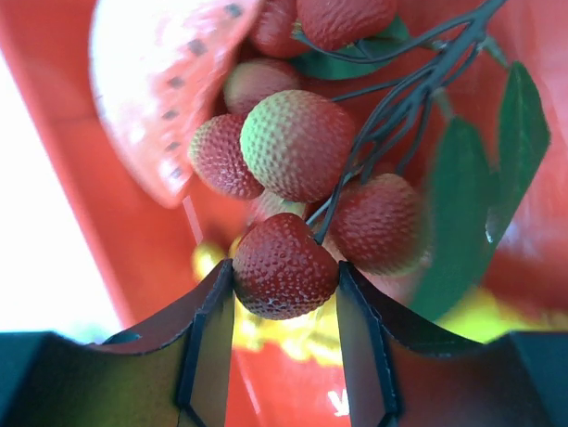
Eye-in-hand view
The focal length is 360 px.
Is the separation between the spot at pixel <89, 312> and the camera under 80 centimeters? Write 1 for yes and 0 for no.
1

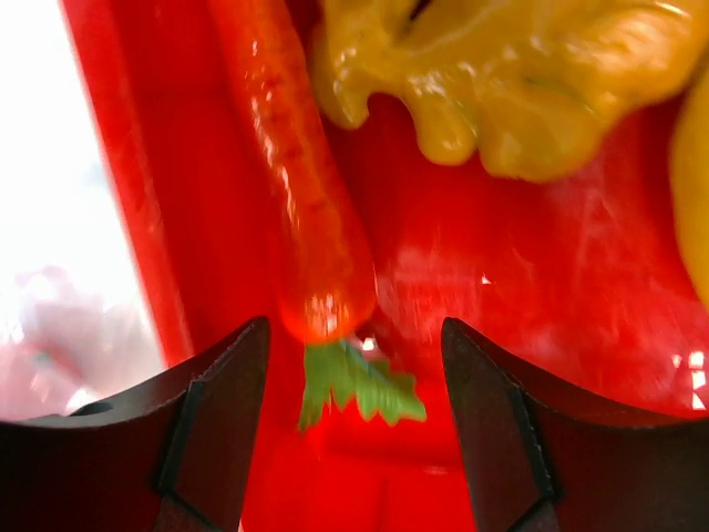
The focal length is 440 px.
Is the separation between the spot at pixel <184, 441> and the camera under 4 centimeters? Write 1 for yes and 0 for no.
0

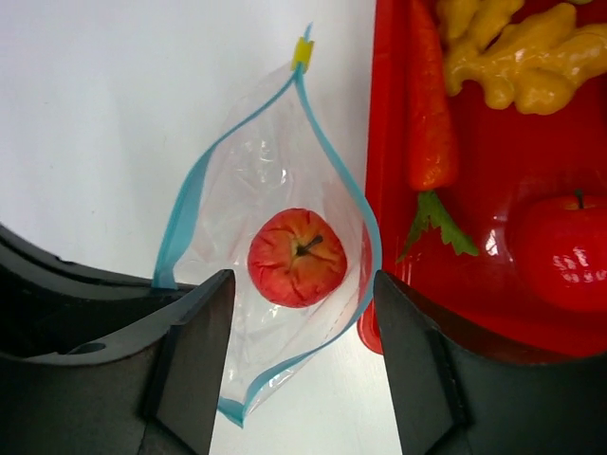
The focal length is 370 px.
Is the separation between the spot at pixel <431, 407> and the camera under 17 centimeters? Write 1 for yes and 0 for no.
1

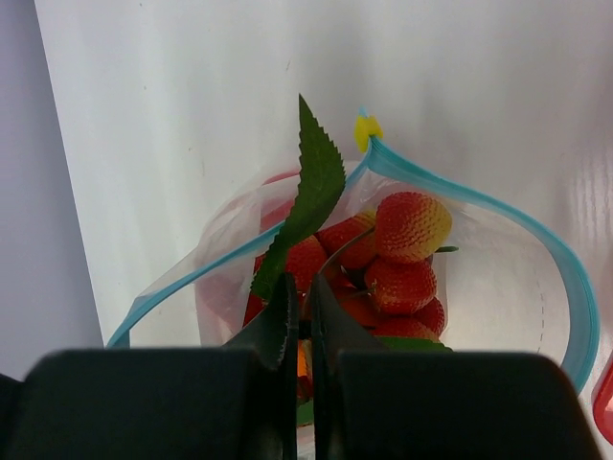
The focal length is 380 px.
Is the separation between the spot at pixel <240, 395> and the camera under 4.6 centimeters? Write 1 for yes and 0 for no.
1

